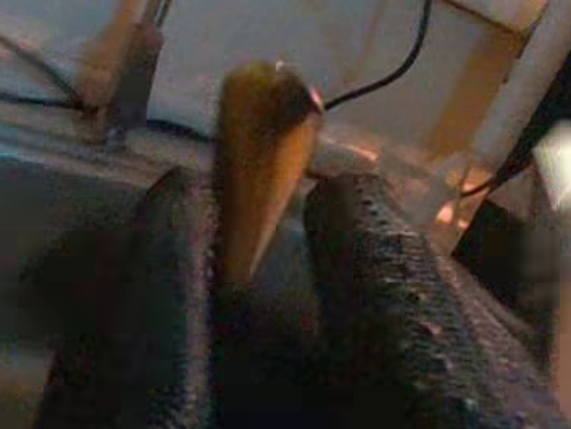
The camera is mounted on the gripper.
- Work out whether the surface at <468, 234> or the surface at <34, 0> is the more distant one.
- The surface at <468, 234> is deeper.
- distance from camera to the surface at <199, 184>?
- Its depth is about 0.091 metres.
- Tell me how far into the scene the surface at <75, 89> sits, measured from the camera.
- About 0.460 metres from the camera.
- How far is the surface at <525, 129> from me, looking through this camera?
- That's 0.547 metres.
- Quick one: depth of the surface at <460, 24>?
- It's about 0.601 metres away.
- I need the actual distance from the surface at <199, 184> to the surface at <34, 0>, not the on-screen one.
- ~0.405 metres
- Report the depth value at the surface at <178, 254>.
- The depth is 0.073 metres.
